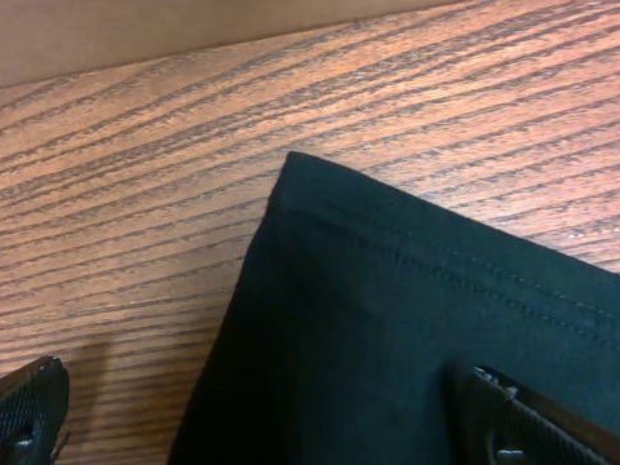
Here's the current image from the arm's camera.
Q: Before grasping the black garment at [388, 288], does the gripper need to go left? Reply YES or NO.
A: NO
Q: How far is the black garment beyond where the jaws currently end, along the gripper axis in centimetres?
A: 2.7 cm
